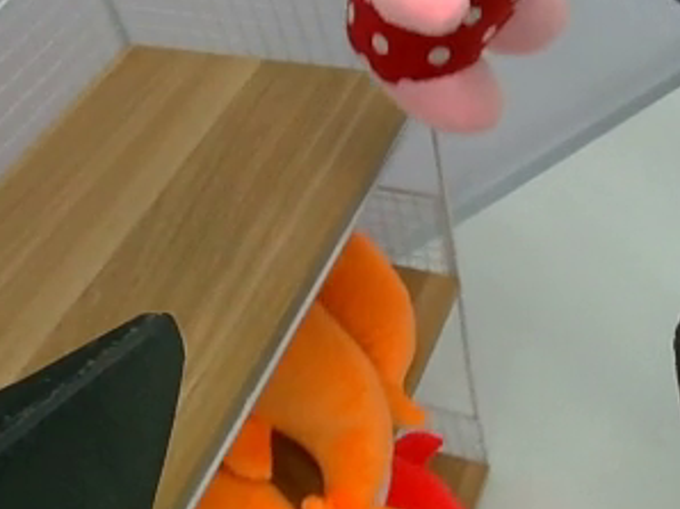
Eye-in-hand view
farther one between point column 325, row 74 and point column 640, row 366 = Point column 640, row 366
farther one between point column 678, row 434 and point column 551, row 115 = Point column 551, row 115
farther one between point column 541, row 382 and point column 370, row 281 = Point column 541, row 382
